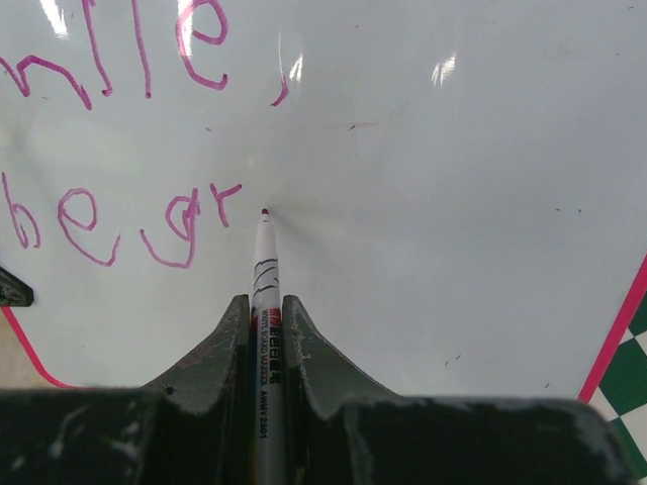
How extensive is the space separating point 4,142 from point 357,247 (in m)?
0.18

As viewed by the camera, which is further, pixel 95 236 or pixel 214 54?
pixel 95 236

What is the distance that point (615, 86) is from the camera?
165 mm

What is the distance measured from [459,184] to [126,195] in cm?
15.4

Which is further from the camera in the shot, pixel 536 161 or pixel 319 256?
pixel 319 256

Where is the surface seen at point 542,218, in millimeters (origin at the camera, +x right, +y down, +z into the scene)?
(93, -10, 197)

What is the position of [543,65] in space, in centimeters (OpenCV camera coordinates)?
(7.8, -6.3, 16.3)

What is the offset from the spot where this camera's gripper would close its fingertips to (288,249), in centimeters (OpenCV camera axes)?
(0.0, -1.8, 6.8)

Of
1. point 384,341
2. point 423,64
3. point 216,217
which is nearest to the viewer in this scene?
point 423,64

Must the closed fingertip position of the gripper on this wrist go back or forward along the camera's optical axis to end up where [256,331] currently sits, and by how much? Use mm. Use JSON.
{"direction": "back", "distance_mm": 38}

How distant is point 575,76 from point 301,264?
5.32 inches

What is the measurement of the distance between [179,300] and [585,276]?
0.20m

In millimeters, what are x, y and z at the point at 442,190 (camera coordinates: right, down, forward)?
(50, -22, 193)

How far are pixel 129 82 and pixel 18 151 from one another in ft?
0.24

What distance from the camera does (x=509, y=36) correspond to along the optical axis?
15.8cm

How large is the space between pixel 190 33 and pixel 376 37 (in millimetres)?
70

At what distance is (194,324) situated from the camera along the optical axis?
9.86 inches

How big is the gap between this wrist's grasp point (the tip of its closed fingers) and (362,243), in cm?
7.5

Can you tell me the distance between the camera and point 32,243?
227mm

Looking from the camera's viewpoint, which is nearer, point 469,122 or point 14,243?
point 469,122

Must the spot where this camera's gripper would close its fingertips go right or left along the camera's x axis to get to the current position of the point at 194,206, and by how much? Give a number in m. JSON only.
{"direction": "left", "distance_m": 0.044}

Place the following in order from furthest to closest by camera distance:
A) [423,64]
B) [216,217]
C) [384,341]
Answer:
[384,341] → [216,217] → [423,64]

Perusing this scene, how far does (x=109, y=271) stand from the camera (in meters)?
0.23

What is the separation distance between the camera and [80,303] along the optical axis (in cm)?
25.0

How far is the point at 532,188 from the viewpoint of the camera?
189 millimetres

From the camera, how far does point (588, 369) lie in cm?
24.5

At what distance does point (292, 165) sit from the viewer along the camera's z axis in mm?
191
